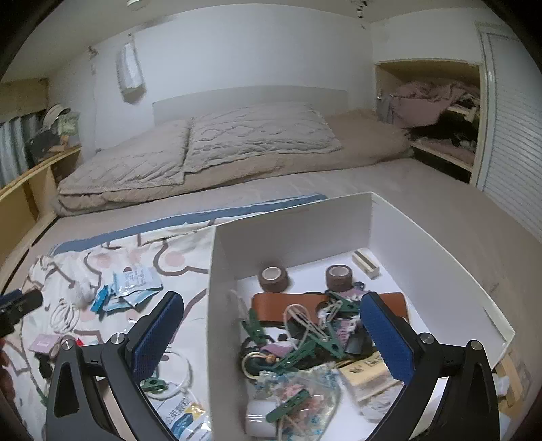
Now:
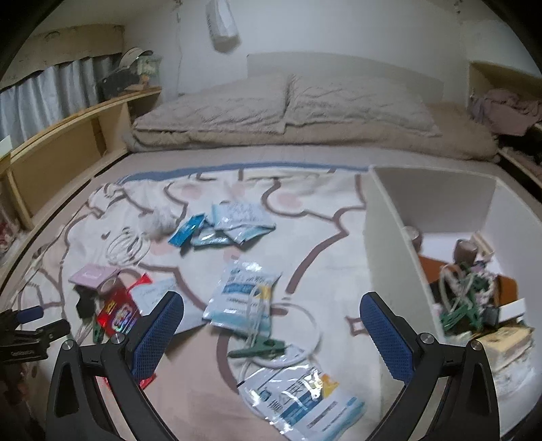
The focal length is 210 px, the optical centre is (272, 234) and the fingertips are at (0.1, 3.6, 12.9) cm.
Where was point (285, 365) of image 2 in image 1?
[166, 397]
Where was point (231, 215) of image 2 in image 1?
[127, 282]
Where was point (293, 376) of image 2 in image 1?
[172, 404]
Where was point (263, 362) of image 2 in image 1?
[153, 395]
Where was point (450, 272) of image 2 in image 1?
[296, 310]
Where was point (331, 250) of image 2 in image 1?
[202, 302]
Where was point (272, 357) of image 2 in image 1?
[160, 391]
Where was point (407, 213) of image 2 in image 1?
[272, 253]
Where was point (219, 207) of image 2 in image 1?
[120, 276]
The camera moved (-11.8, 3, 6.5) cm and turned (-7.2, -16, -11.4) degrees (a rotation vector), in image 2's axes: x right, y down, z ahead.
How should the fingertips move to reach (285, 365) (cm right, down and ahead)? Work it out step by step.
Match in image 1: (166, 397)
Lens distortion: too large to triangulate
Estimated depth ≈ 16.1 cm
Right of the camera ≈ 1.1 cm
Down from the camera ≈ 11.7 cm
From the fingertips = (right, down, depth) - fingertips = (1.1, 11.7, 16.1) - (0.1, 3.6, 12.9) = (1.0, 8.1, 3.2) cm
Between the fingers? no
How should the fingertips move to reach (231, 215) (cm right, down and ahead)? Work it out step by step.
Match in image 1: (127, 282)
Lens distortion: too large to triangulate
Estimated depth ≈ 32.1 cm
Right of the camera ≈ -6.5 cm
Down from the camera ≈ -2.9 cm
From the fingertips = (right, down, depth) - fingertips = (-6.5, -2.9, 32.1) - (0.1, 3.6, 12.9) = (-6.6, -6.5, 19.2) cm
Between the fingers? no
